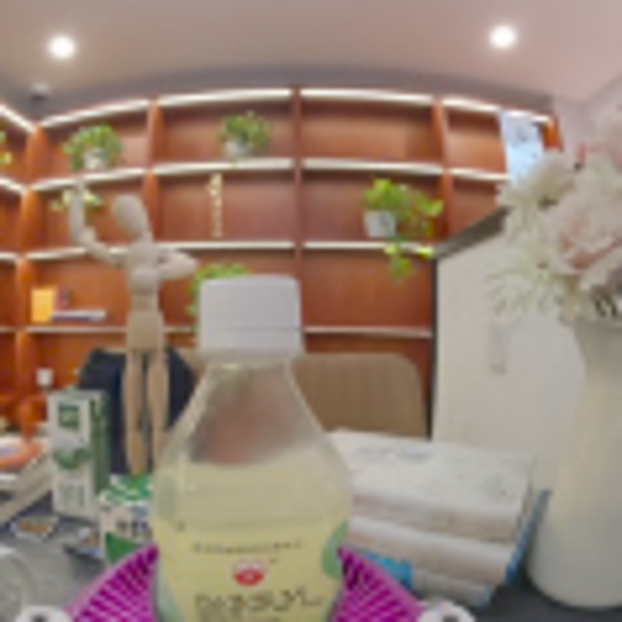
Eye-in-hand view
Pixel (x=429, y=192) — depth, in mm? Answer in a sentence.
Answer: Seen from the camera, pixel (x=429, y=192) lies at a depth of 2459 mm.
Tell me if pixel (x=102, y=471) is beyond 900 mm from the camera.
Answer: no
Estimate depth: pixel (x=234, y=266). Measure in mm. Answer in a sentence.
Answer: The range from the camera to pixel (x=234, y=266) is 2391 mm.
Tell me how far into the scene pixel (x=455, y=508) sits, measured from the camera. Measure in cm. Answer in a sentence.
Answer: The distance from the camera to pixel (x=455, y=508) is 28.6 cm.
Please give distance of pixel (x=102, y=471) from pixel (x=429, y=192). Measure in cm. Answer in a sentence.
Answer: Between pixel (x=102, y=471) and pixel (x=429, y=192), the distance is 238.1 cm.
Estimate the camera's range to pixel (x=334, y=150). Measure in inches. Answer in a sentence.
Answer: Looking through the camera, pixel (x=334, y=150) is about 97.4 in away.
